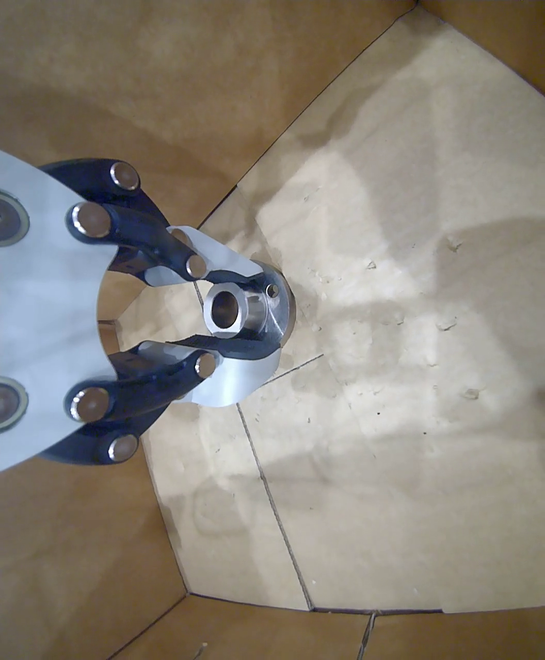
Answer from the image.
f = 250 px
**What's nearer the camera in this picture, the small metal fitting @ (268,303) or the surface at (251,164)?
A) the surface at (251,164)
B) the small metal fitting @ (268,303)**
B

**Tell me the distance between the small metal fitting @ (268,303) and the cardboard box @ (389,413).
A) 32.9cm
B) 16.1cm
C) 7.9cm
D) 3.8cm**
C

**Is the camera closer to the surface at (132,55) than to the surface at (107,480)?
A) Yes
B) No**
A

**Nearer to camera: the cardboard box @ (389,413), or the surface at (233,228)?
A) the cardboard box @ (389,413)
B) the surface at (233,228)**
A

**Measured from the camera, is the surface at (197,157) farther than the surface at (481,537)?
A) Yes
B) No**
A

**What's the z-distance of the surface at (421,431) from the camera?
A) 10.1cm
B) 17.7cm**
A

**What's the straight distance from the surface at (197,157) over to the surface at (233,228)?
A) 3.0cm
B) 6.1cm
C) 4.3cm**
C

